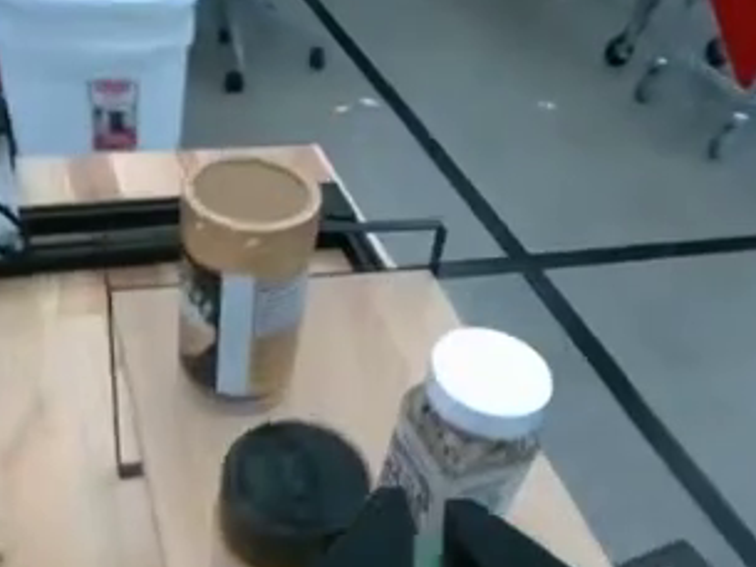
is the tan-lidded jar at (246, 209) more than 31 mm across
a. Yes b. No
a. Yes
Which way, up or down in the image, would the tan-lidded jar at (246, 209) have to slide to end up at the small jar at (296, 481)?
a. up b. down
b. down
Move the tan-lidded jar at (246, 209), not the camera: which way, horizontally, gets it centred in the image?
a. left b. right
b. right
